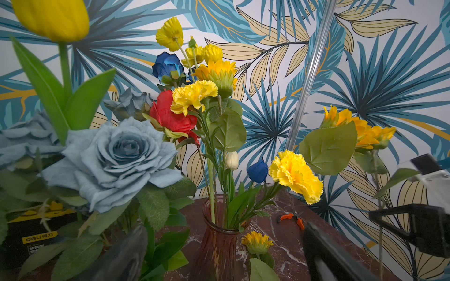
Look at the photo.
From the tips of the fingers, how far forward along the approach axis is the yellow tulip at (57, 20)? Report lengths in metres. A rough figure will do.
0.06 m.

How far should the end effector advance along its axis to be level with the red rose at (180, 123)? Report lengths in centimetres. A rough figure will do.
16 cm.

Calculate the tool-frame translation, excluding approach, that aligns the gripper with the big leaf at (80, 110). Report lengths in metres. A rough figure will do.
0.12 m to the left and 0.05 m up.

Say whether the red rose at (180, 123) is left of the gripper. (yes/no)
Yes.

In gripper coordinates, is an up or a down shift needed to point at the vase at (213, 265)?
Down.

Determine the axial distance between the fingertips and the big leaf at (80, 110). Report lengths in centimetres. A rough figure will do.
7 cm.

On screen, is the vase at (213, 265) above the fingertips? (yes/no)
No.

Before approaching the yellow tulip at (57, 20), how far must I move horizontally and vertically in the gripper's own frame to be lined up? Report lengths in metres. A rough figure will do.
0.10 m to the left and 0.11 m up.

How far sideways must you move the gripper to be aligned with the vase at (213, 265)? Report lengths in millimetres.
22 mm to the left.

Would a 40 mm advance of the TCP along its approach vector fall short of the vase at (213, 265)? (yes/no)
Yes.

